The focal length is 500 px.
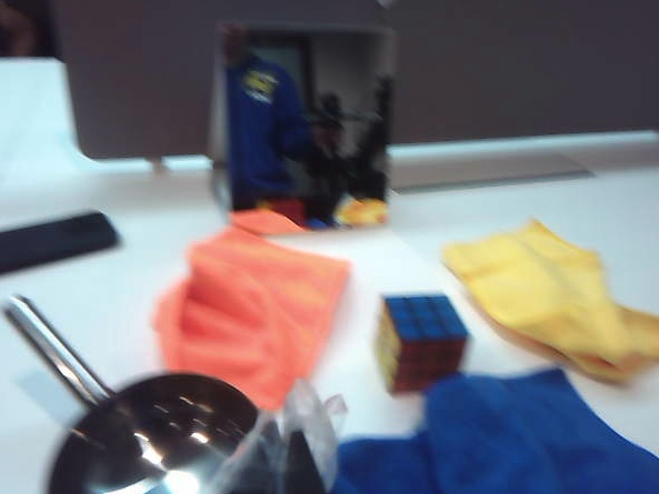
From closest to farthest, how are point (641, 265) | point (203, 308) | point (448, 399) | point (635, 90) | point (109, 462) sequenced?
1. point (109, 462)
2. point (448, 399)
3. point (203, 308)
4. point (641, 265)
5. point (635, 90)

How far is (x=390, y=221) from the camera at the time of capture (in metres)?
0.647

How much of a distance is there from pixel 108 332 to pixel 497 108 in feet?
2.346

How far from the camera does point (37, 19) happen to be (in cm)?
290.9

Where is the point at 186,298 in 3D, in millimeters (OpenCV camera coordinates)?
(-123, 44, 433)

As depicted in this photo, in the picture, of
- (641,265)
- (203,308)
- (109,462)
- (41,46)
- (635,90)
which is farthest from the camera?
(41,46)

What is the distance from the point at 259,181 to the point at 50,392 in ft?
0.987

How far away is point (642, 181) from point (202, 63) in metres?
0.719

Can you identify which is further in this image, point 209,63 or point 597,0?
point 597,0

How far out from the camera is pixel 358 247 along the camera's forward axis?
1.928 feet

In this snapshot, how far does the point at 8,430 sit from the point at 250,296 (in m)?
0.193

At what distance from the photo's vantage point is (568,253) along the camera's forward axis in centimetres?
59.2

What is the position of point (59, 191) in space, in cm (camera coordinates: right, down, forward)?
(-34.5, -7.1, 64.8)

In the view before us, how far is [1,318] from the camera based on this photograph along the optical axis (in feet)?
1.433

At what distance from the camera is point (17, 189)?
0.645 meters

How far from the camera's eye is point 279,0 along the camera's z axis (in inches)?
25.76

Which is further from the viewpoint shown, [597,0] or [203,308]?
[597,0]

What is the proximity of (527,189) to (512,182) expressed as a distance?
0.089ft

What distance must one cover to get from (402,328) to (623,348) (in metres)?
0.184

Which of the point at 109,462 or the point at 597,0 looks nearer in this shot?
the point at 109,462

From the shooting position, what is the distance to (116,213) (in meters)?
0.610

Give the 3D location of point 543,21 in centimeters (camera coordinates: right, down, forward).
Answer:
(34.0, -35.8, 80.1)

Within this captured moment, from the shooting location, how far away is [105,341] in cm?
42.2
